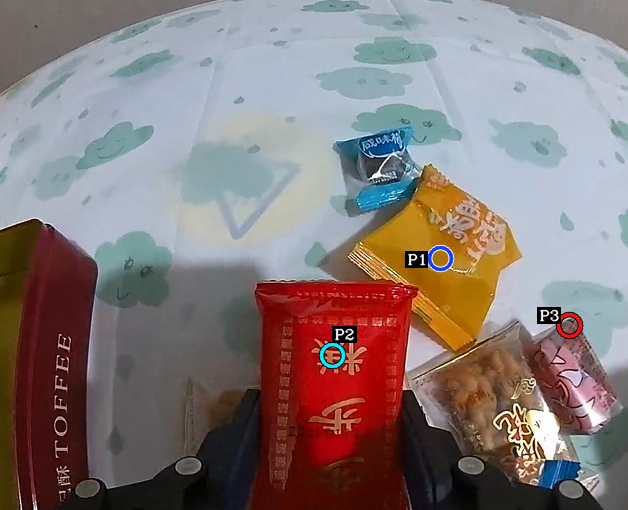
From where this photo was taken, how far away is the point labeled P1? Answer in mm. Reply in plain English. Looking through the camera, the point labeled P1 is about 139 millimetres away.
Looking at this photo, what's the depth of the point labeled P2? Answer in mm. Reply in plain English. In this image, the depth of the point labeled P2 is roughly 104 millimetres.
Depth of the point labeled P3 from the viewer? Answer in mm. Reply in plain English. From the viewpoint of this photo, the point labeled P3 is 116 millimetres away.
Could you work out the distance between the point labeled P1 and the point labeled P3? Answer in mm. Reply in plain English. The estimated distance from the point labeled P3 to the point labeled P1 is 64 millimetres.
